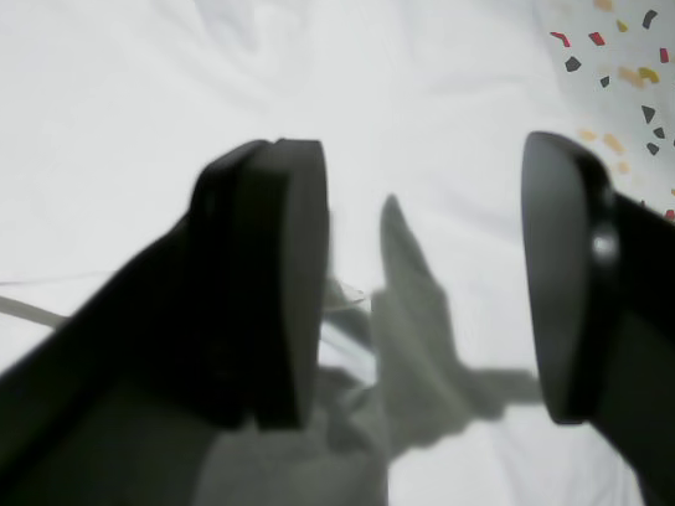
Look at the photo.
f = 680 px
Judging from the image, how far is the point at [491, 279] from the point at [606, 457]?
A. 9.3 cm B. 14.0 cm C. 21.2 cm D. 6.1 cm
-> A
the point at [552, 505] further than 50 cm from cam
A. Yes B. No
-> B
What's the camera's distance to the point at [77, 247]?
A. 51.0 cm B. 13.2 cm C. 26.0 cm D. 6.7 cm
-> C
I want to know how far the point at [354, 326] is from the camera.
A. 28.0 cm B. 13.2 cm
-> A
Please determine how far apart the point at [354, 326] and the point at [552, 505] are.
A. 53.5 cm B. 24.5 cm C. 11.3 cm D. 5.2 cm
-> C
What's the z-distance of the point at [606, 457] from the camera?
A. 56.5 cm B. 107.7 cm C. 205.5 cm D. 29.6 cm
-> D
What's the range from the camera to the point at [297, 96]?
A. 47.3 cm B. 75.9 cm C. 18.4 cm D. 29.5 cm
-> D
